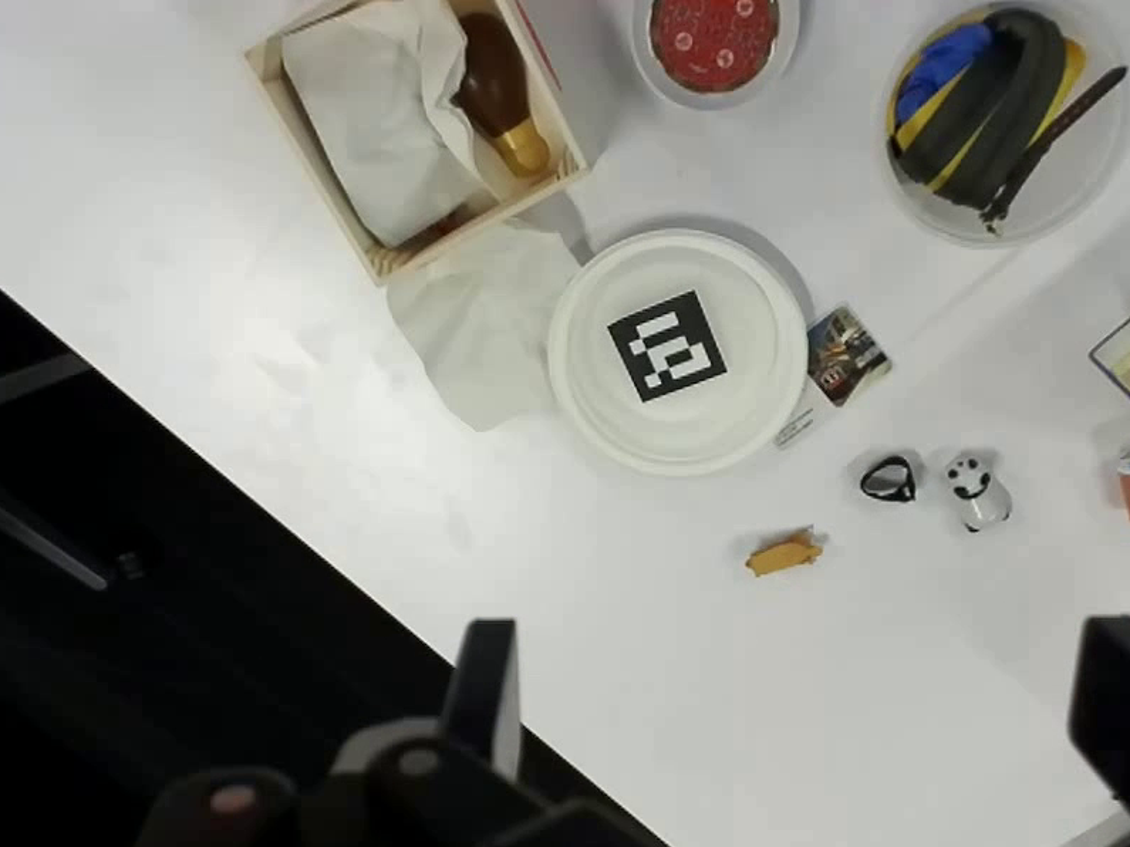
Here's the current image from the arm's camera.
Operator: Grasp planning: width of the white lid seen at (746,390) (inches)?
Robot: 6.0 in
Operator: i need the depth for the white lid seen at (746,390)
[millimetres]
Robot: 634 mm
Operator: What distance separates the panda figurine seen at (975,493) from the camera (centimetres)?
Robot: 64.7 cm
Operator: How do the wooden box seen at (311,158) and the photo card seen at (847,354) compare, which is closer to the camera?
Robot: The wooden box
